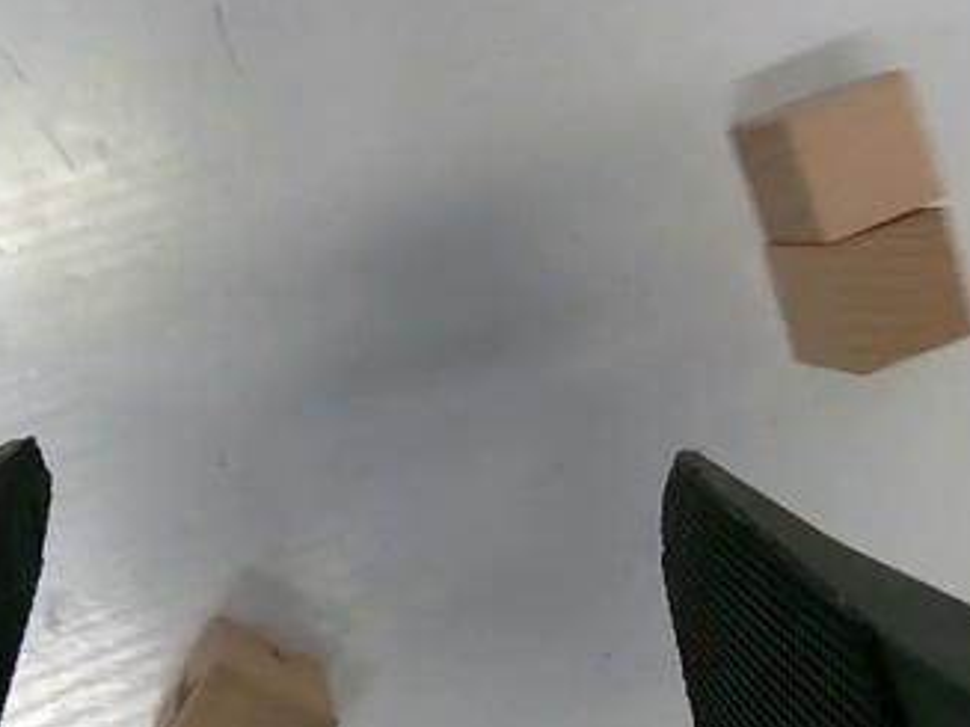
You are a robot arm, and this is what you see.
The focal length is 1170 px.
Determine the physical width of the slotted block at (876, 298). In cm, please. 3.9 centimeters
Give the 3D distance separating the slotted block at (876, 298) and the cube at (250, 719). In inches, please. 6.3 inches
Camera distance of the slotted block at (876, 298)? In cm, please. 25.2 centimeters
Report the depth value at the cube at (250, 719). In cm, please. 23.9 centimeters
